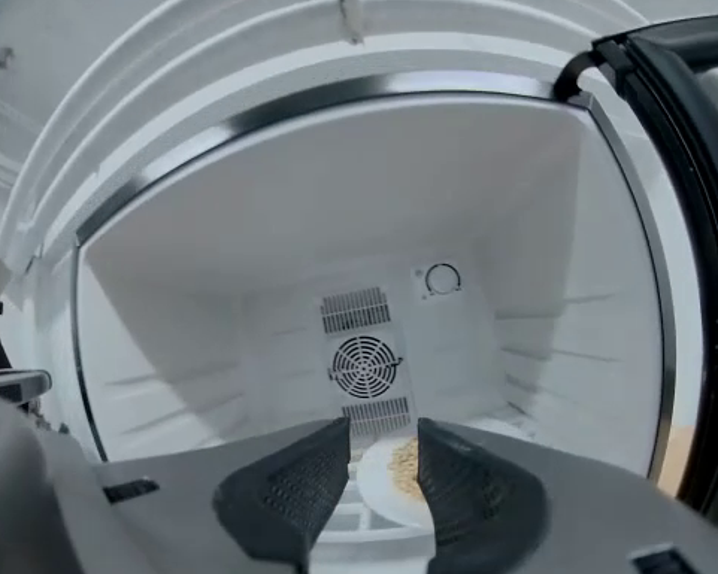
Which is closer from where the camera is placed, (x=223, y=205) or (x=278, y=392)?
(x=223, y=205)

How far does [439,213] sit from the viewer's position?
0.186 meters

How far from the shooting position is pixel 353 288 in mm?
293

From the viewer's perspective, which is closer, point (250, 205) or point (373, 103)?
point (373, 103)

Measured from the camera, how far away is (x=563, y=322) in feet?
0.420

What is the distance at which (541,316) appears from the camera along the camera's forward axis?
15.5 centimetres

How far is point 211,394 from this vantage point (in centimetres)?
22.4

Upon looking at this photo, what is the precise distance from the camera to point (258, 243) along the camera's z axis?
0.189 m

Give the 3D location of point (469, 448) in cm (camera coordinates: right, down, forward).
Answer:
(3.9, 5.8, 6.3)

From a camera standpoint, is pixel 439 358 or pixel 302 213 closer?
pixel 302 213

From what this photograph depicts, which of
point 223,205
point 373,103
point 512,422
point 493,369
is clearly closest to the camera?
point 373,103

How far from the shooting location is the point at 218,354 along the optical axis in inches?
10.07

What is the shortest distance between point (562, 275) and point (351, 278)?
22.9 cm

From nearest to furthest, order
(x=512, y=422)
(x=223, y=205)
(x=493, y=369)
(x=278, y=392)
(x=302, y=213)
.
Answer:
(x=223, y=205) < (x=302, y=213) < (x=512, y=422) < (x=493, y=369) < (x=278, y=392)

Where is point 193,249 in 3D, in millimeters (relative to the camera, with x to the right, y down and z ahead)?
(-136, -32, 167)

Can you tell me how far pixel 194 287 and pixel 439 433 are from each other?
27.4cm

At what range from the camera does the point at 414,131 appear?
0.102 m

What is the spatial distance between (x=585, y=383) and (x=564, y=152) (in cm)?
15.7

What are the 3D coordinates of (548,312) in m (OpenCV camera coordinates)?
(0.152, 0.018, 0.144)

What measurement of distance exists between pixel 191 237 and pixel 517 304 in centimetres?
28.8

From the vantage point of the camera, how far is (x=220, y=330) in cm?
27.1

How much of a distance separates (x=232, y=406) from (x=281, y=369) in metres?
0.081

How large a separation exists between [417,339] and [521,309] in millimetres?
129
